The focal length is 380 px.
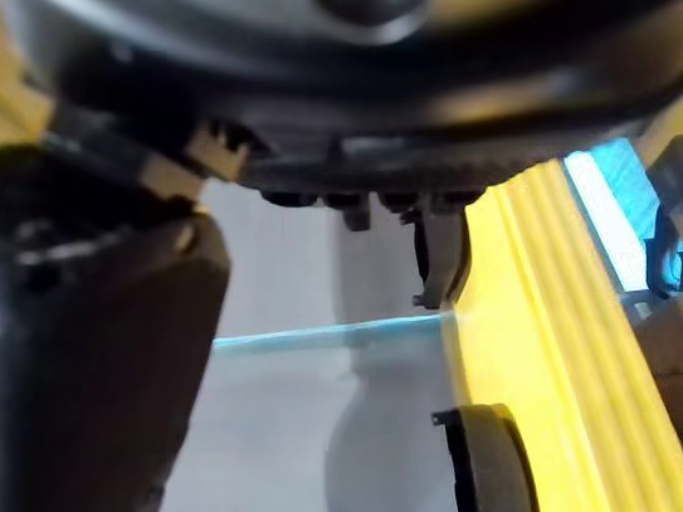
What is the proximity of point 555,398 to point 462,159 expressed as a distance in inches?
6.57

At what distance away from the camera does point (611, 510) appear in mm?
152

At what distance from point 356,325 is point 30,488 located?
51.4cm

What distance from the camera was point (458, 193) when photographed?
88 millimetres

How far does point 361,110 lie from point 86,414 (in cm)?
5.5

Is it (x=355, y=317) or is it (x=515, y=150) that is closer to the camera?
(x=515, y=150)

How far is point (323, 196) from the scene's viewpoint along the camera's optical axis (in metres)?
0.094

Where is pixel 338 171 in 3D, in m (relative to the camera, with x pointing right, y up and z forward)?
(0.000, 0.014, 0.067)

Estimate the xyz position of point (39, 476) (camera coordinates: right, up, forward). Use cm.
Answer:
(-3.8, -2.7, 4.5)

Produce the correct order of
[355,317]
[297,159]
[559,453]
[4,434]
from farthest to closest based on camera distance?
[355,317] > [559,453] > [297,159] > [4,434]

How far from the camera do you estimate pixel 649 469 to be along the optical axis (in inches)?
6.18

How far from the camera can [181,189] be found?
0.059 m

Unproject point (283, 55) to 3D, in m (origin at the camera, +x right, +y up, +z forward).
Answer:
(-0.007, 0.025, 0.050)

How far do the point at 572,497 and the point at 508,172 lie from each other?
183 millimetres

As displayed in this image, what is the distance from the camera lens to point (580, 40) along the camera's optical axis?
0.050 m

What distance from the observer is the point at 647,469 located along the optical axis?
6.19 inches

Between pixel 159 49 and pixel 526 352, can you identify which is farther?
pixel 526 352

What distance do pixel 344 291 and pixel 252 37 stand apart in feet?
1.770

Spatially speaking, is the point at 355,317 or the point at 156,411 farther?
the point at 355,317

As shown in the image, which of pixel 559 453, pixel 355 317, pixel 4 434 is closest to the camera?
pixel 4 434

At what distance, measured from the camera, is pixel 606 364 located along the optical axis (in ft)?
0.586

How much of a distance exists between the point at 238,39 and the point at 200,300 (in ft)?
0.126

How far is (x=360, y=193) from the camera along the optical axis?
7.8 centimetres
